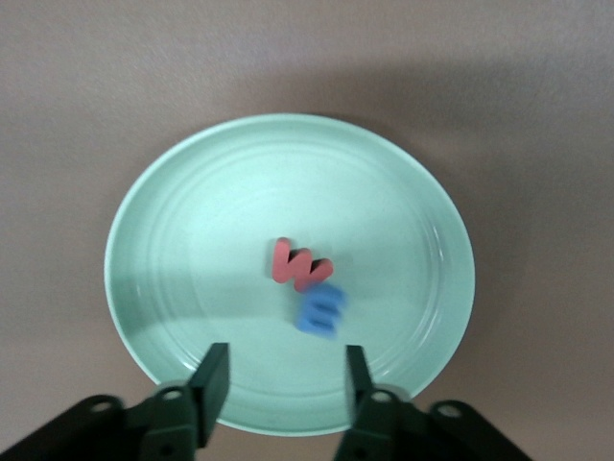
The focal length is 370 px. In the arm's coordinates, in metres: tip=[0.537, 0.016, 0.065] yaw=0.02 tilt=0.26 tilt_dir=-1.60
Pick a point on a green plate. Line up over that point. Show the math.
Green plate: at (317, 181)
Going straight down, the gripper lands at: (294, 298)
Error right in the picture ≈ 0.015 m
Error up in the picture ≈ 0.073 m
Picture right, in the arm's axes = (cos(yaw), sin(yaw)) = (cos(0.02), sin(0.02)) = (1.000, 0.020)
Picture up, in the arm's axes = (-sin(yaw), cos(yaw)) = (-0.020, 1.000)
Move = error right * picture right + error up * picture up = 0.015 * (1.000, 0.020) + 0.073 * (-0.020, 1.000) = (0.014, 0.073) m
Goal = tip + move = (0.537, 0.016) + (0.014, 0.073) = (0.551, 0.089) m
Length of the move = sqrt(0.014^2 + 0.073^2) = 0.074 m
Already lined up (within 0.02 m)? 0.074 >= 0.02, so no
